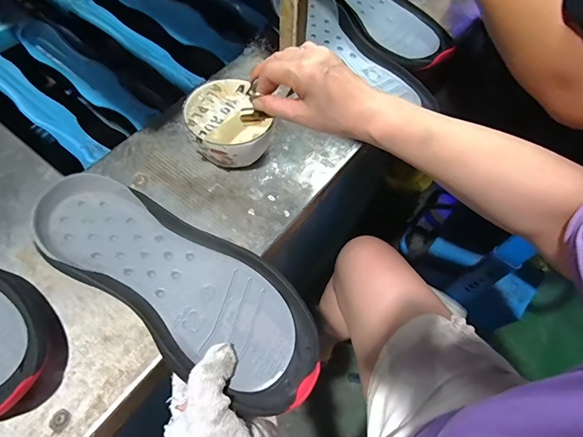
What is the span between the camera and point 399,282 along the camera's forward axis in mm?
561

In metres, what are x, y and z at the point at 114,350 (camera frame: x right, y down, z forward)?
(-0.170, 0.128, 0.370)

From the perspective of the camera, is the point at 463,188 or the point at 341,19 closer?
the point at 463,188

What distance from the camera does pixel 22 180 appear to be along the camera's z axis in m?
0.46

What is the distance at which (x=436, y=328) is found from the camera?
19.60 inches

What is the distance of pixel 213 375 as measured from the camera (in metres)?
0.29

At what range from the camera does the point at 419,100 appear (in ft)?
1.69

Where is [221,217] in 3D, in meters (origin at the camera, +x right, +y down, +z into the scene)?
(-0.081, -0.001, 0.444)

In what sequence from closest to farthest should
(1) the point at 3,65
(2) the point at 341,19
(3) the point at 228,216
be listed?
(3) the point at 228,216
(2) the point at 341,19
(1) the point at 3,65

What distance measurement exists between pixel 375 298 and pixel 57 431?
402 millimetres

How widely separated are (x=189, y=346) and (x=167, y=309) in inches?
1.60

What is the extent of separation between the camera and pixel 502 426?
272 mm

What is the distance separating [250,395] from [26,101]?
1.855 ft

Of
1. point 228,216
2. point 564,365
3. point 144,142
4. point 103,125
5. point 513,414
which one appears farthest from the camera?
point 564,365

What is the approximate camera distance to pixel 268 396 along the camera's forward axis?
30.0 centimetres

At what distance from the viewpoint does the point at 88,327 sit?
380mm

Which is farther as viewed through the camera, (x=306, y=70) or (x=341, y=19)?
(x=341, y=19)

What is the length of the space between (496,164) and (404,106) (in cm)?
9.6

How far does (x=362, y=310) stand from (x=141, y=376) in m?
0.32

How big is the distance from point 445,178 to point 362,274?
258 mm

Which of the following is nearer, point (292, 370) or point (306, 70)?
point (292, 370)

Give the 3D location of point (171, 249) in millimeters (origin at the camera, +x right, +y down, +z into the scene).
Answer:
(-118, 30, 376)

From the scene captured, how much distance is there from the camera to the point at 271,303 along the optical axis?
345 mm
